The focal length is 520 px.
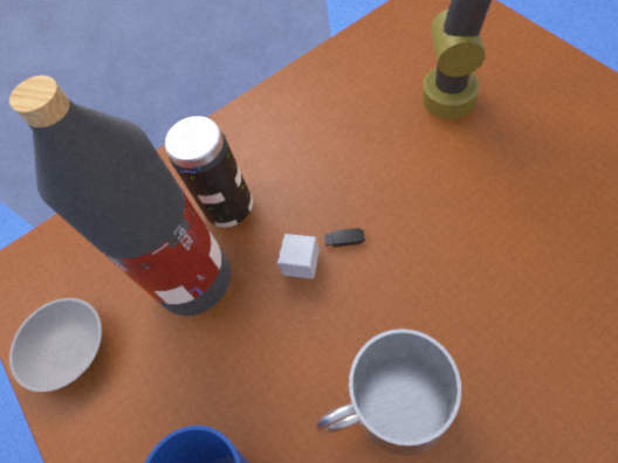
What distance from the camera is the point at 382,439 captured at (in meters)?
0.417

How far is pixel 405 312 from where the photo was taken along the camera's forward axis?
0.550 meters

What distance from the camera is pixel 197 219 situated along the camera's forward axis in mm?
494

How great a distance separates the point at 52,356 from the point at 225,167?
27.8cm

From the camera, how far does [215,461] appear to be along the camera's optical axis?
508mm

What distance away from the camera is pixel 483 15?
528mm

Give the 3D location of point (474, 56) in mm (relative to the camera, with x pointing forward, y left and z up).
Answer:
(562, -186, 196)

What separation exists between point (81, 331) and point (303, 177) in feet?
1.001

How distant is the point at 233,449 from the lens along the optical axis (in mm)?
416

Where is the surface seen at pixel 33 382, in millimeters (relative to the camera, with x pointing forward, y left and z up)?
(552, 279, -153)

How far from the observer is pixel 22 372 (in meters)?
0.559

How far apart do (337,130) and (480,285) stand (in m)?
0.267

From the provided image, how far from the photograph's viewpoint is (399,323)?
1.791 feet

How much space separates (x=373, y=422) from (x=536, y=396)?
0.156m
